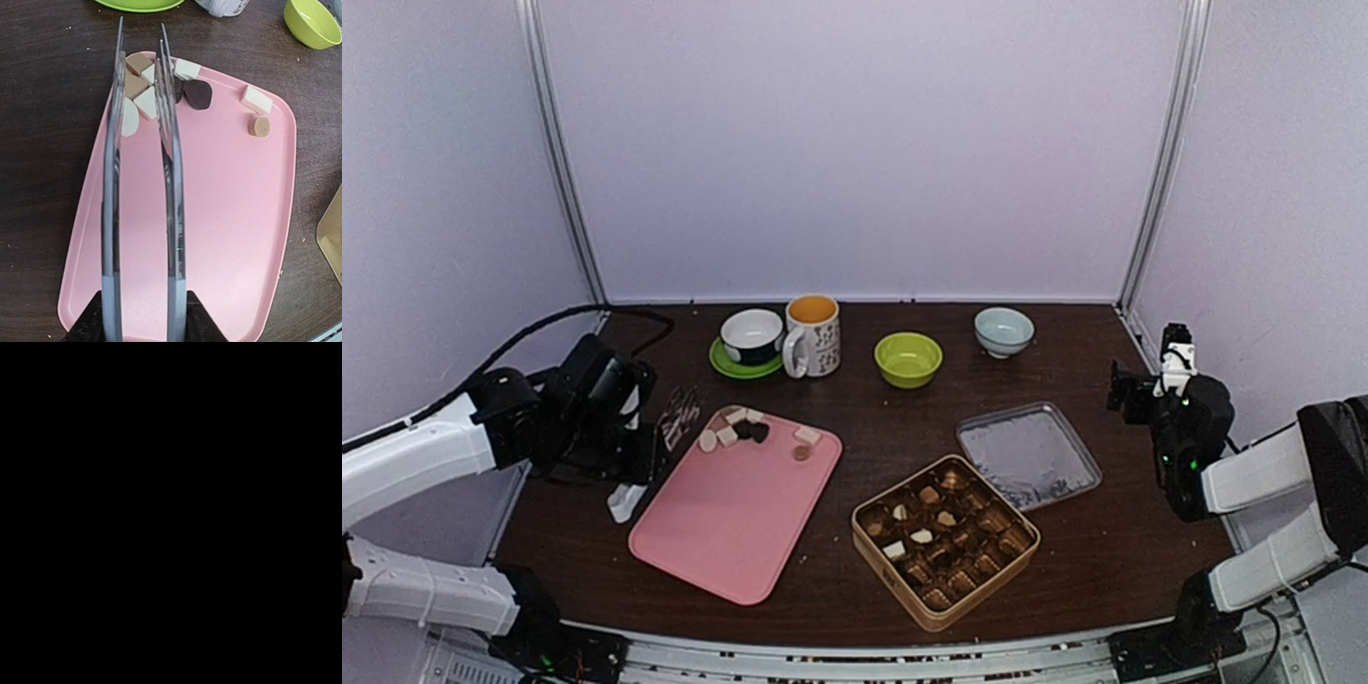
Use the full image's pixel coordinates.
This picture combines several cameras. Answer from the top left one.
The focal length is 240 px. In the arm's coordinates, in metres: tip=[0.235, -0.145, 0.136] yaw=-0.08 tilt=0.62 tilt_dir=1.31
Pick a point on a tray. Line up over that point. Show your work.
Tray: pixel (229, 214)
Where the gripper would land: (127, 258)
Gap right in the image ≈ 0.103 m
Gap up in the image ≈ 0.040 m
Image right, in the arm's axes = (cos(yaw), sin(yaw)) = (cos(-0.08), sin(-0.08)) = (0.997, -0.080)
Image up, in the arm's axes = (-sin(yaw), cos(yaw)) = (0.080, 0.997)
Move = gap right × image right + gap up × image up = 0.103 × (0.997, -0.080) + 0.040 × (0.080, 0.997) = (0.106, 0.032) m
Goal = tip + move = (0.235, -0.145) + (0.106, 0.032) = (0.341, -0.113) m
Distance to move = √(0.106² + 0.032²) = 0.111 m
Lined up before moving (within 0.02 m)? 0.111 ≥ 0.02, so no
